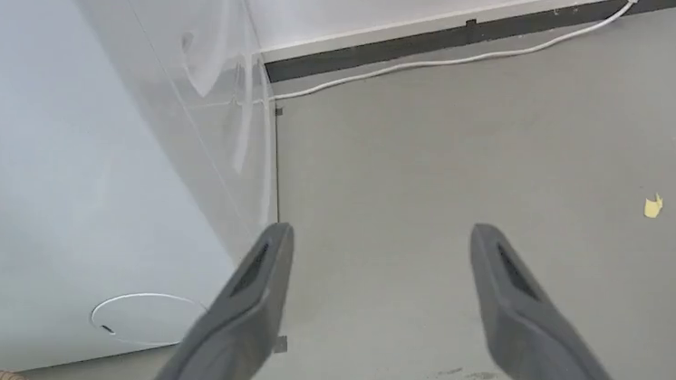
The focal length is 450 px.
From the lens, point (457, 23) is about 82.2cm away.
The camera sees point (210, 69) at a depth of 45.2cm.
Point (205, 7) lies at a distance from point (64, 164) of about 25.4cm.
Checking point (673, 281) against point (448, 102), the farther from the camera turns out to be point (448, 102).
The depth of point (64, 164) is 30.3cm.
